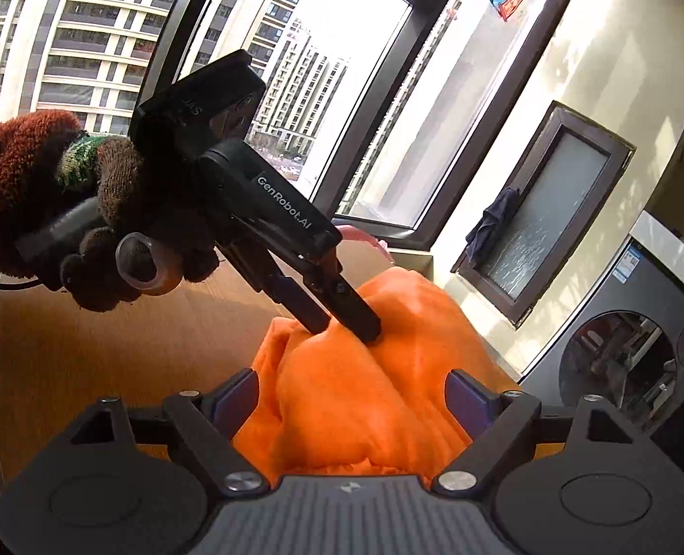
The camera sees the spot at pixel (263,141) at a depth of 1167 millimetres.
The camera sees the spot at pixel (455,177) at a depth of 1720 millimetres.
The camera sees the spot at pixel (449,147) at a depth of 1713 millimetres.
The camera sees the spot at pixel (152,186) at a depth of 175 millimetres.
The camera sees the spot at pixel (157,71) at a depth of 726 millimetres.
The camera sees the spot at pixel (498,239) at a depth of 1639 millimetres.
